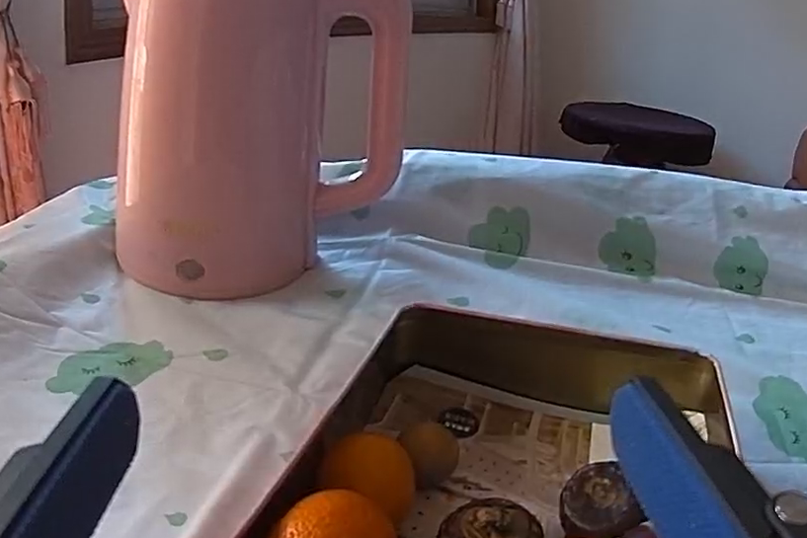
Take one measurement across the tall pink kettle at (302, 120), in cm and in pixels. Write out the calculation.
Physical size ≈ 18.3 cm
Opposite edges: (120, 120), (405, 121)
Apparent size = √((405 − 120)² + (121 − 120)²) = 285 px
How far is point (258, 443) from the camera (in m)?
0.24
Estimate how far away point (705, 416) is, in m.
0.23
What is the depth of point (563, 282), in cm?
38.5
